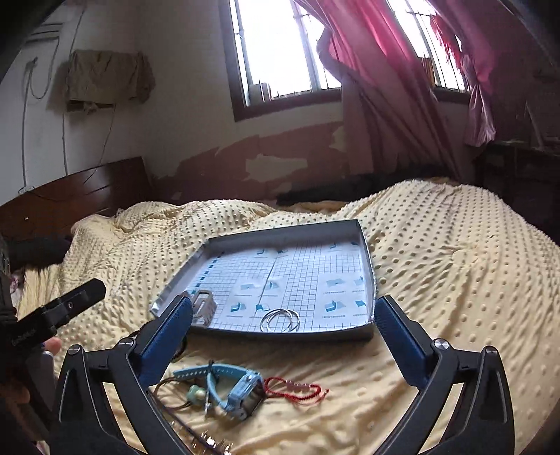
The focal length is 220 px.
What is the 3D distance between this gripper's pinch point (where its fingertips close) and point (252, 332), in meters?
0.133

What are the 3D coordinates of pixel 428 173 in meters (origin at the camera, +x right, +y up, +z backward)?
(0.751, 0.322, -0.877)

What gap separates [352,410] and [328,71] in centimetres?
135.2

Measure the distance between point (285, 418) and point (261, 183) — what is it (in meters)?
1.251

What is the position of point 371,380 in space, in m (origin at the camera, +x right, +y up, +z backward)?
(0.087, -0.139, -0.159)

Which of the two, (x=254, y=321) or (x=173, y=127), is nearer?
(x=254, y=321)

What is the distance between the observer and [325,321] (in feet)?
0.849

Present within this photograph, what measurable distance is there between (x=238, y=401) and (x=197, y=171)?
1463 mm

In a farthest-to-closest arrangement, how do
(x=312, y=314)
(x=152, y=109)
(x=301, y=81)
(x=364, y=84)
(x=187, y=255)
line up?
(x=152, y=109), (x=301, y=81), (x=364, y=84), (x=187, y=255), (x=312, y=314)

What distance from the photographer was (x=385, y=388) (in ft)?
0.463

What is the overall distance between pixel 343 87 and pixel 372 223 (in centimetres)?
93.3

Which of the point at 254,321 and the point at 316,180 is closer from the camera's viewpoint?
the point at 254,321

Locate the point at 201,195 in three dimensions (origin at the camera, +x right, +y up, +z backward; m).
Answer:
(-0.567, 0.291, -1.436)

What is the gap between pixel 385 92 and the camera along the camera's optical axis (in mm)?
816

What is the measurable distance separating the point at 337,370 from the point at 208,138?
4.697 ft

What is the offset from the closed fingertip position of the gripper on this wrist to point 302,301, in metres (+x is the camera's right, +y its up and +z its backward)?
(0.029, -0.057, -0.171)

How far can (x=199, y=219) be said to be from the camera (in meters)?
0.612

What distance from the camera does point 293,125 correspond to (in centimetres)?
109.8

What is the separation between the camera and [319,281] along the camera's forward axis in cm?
32.6

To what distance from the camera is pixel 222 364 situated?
0.206 meters

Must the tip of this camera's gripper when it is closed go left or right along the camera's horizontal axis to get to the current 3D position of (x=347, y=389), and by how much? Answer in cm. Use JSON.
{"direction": "right", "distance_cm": 6.1}

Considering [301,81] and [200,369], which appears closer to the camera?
[200,369]

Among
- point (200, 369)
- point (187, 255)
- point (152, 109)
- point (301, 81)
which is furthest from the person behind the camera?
point (152, 109)

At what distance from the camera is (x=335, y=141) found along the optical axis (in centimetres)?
107.0

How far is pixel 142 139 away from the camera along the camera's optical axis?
54.08 inches

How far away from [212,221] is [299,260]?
0.335 metres

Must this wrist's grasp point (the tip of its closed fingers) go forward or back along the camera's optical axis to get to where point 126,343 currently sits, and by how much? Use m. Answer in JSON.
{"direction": "back", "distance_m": 0.070}
